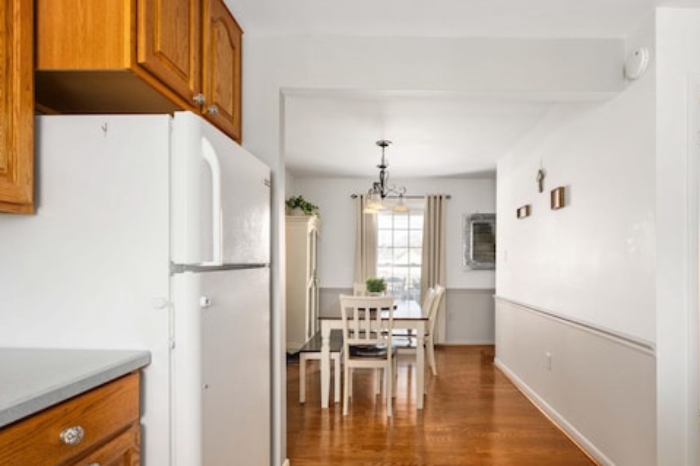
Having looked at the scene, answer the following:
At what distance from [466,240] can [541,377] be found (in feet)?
10.2

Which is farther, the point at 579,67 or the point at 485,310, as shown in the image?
the point at 485,310

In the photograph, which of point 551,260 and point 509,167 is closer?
point 551,260

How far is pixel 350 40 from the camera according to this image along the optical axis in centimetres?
256

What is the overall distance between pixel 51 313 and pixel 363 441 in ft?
7.19

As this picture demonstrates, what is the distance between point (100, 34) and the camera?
1.50 metres

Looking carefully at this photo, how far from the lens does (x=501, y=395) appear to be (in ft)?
13.5

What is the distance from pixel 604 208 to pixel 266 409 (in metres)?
2.21

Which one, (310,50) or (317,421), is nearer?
(310,50)

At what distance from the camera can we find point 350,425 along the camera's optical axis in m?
3.36

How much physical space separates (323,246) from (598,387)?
4555 millimetres

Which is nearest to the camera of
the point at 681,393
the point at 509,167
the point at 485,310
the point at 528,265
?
the point at 681,393

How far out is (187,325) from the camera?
1467 millimetres

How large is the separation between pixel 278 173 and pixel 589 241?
1.97 metres

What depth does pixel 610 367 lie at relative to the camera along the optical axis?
259 cm

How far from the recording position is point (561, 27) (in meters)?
2.41

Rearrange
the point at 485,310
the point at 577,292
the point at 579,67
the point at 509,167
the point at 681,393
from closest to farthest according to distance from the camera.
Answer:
the point at 681,393 < the point at 579,67 < the point at 577,292 < the point at 509,167 < the point at 485,310

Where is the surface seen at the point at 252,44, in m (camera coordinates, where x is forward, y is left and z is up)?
(2.58, 0.52, 1.01)

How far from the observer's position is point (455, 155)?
526 centimetres

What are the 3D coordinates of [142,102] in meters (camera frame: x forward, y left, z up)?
(1.84, 0.79, 0.49)

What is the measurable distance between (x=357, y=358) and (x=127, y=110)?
9.02 feet

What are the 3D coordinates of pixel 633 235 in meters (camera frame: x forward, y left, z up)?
(2.37, -1.46, -0.02)

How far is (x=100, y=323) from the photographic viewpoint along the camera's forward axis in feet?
4.84
